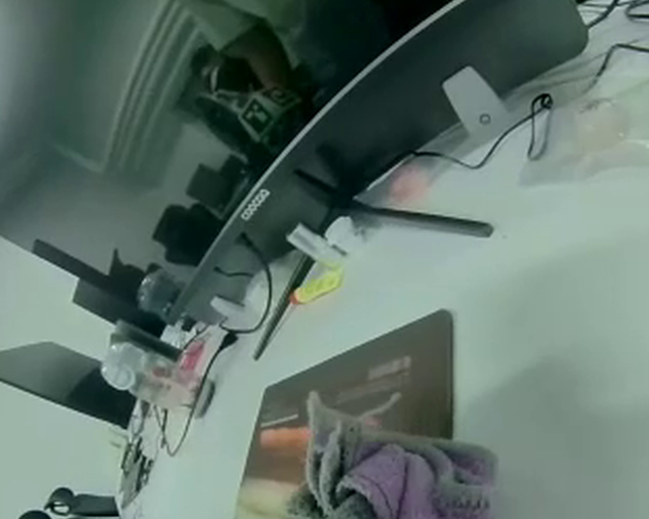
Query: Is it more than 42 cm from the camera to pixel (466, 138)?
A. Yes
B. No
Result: B. No
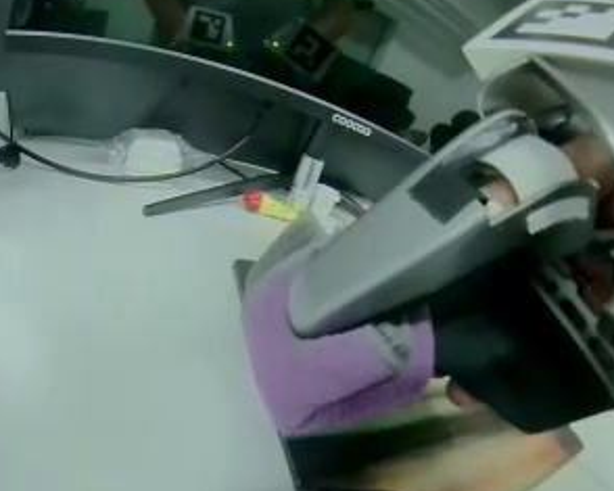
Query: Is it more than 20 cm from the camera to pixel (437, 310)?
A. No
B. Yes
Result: A. No
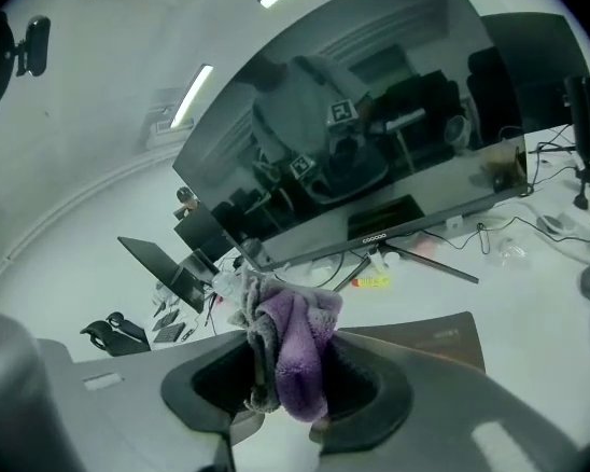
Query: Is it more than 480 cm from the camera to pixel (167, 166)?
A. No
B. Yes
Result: A. No
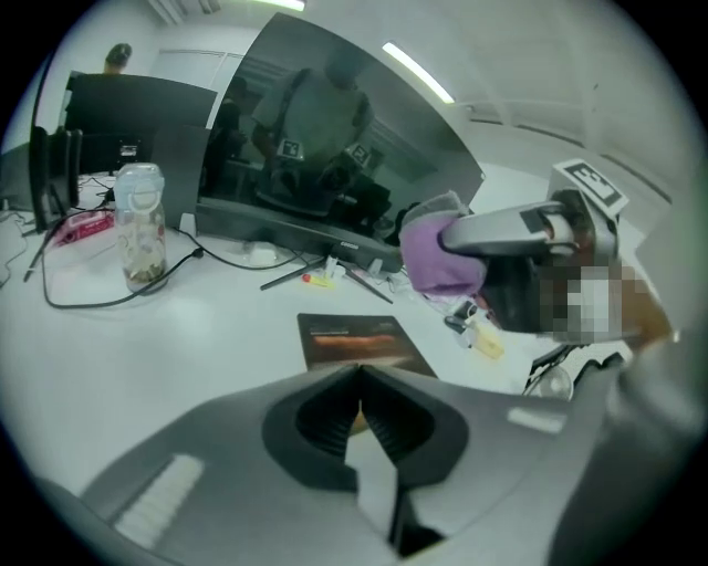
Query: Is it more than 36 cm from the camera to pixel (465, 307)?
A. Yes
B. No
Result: A. Yes
